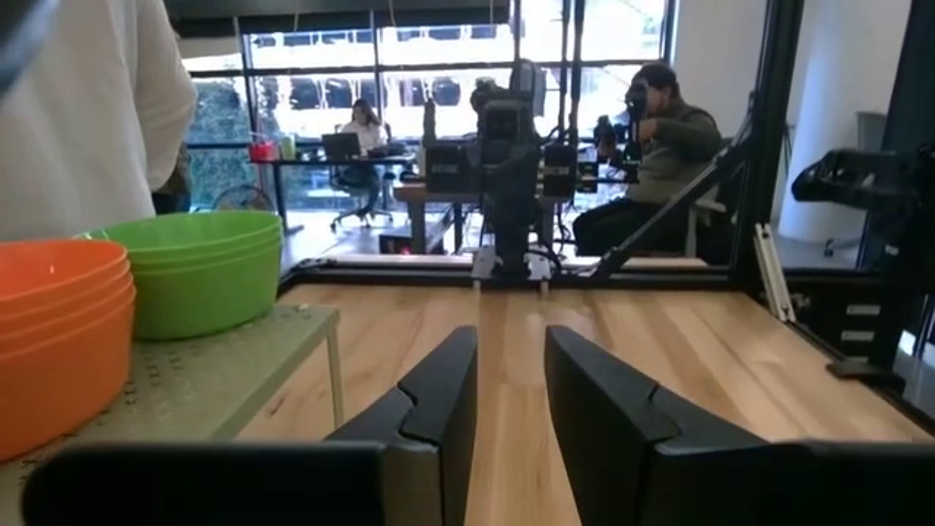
Q: How much more must the gripper move forward for its fingers to be level with the plain orange mini bowl at (24, 320), in meters? Tell me briefly.
A: 0.054 m more.
Q: How much farther forward along the gripper's axis is the green bowl at (196, 300) than the fingertips, in meters? Tell me briefly.
A: 0.146 m forward.
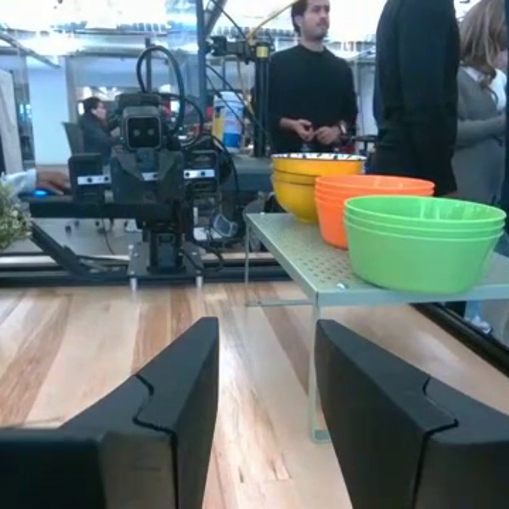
Q: How much more must the gripper move forward for its fingers to be level with the green mini bowl at (399, 231), in meters? Tell me briefly.
A: 0.224 m more.
